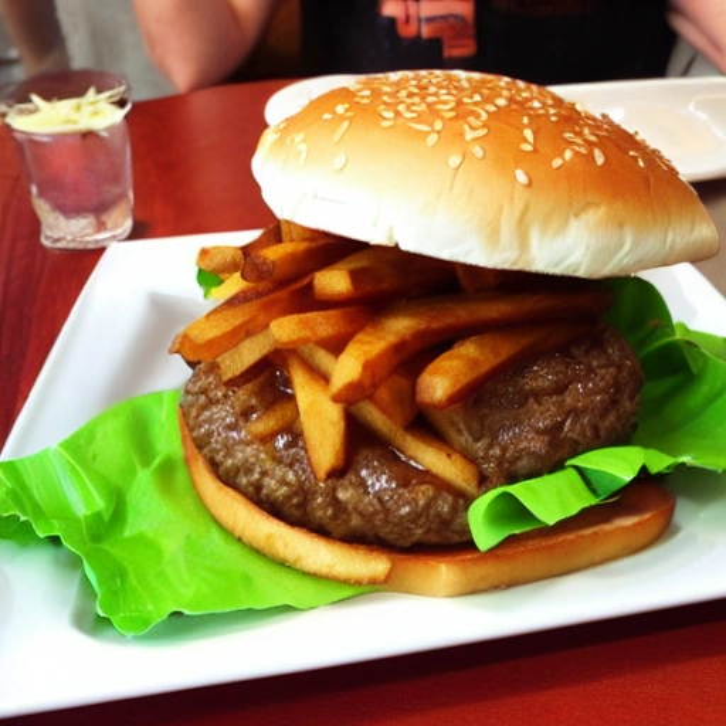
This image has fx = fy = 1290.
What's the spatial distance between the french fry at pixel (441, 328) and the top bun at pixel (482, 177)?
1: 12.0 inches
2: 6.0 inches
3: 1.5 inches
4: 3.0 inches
3
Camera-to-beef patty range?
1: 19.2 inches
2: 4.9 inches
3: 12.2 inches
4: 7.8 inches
3
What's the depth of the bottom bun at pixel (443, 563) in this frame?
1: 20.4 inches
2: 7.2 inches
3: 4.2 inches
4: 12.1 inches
4
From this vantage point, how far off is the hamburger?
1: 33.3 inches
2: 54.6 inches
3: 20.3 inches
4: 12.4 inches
4
